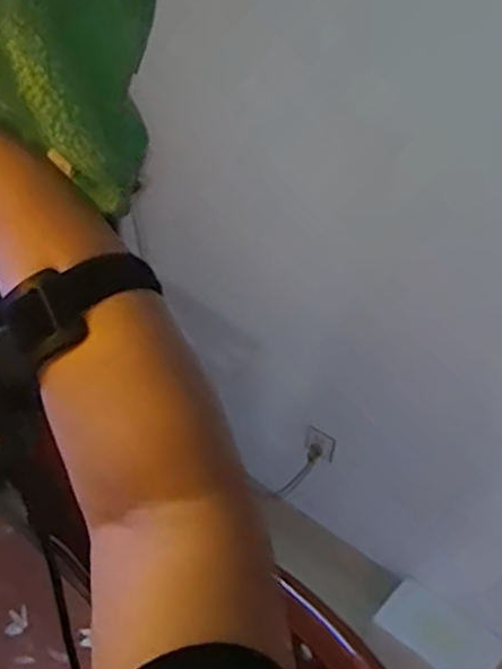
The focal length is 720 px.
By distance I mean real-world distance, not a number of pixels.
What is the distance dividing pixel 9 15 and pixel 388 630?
1925mm

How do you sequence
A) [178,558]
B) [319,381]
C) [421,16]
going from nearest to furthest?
[178,558] → [421,16] → [319,381]

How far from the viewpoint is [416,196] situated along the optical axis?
5.883ft

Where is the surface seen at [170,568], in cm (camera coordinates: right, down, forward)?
(-2.9, 8.2, 24.8)

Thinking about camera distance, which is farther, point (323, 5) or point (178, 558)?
point (323, 5)

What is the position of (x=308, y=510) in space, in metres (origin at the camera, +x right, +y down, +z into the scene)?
(0.154, 0.488, 2.001)

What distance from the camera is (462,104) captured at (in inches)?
66.02

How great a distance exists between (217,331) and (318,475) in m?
0.488

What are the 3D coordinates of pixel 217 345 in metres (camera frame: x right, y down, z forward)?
(-0.099, 0.033, 2.063)

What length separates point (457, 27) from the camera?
5.222 ft

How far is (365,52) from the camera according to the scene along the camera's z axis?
1.685 metres

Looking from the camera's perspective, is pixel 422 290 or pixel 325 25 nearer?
pixel 325 25

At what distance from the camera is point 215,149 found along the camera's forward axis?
187.9cm

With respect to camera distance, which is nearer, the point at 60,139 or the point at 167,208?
the point at 60,139

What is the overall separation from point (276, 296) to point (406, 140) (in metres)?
0.512

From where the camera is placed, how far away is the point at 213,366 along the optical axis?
2063 millimetres

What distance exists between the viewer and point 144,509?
0.872 feet

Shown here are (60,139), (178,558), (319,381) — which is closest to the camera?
(178,558)

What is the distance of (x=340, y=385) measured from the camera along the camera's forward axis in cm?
197.6

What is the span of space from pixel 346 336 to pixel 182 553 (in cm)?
173.0

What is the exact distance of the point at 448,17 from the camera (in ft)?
5.227

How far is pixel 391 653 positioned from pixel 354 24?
5.092ft

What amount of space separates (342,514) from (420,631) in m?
0.355
